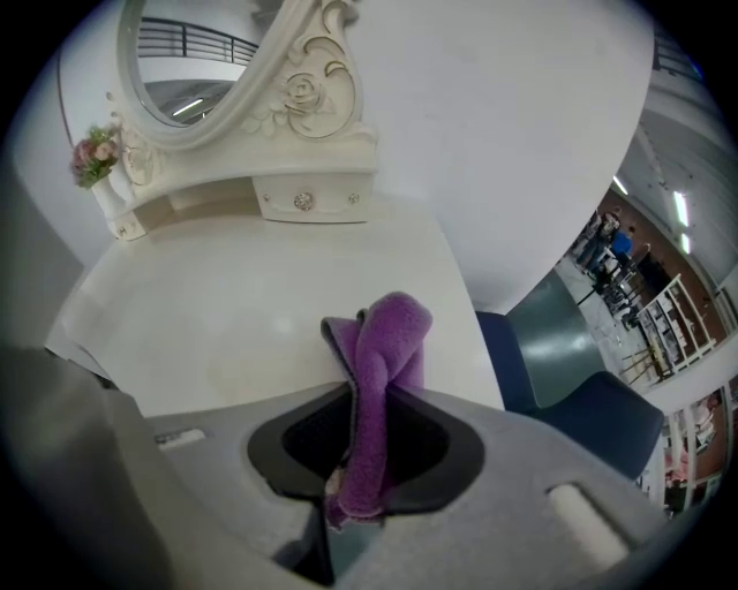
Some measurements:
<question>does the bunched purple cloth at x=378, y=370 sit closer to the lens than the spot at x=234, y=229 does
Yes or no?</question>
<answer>yes</answer>
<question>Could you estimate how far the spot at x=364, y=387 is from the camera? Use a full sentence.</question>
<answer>The spot at x=364, y=387 has a depth from the camera of 9.2 centimetres.</answer>
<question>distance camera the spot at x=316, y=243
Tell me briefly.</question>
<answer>The spot at x=316, y=243 sits 21.9 centimetres from the camera.</answer>
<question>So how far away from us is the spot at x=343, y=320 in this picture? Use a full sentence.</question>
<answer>In camera coordinates, the spot at x=343, y=320 has a depth of 11.9 centimetres.</answer>
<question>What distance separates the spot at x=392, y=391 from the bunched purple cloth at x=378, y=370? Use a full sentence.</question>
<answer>The segment joining the spot at x=392, y=391 and the bunched purple cloth at x=378, y=370 has a length of 1.4 centimetres.</answer>
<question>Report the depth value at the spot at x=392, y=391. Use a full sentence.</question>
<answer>The spot at x=392, y=391 has a depth from the camera of 9.1 centimetres.</answer>
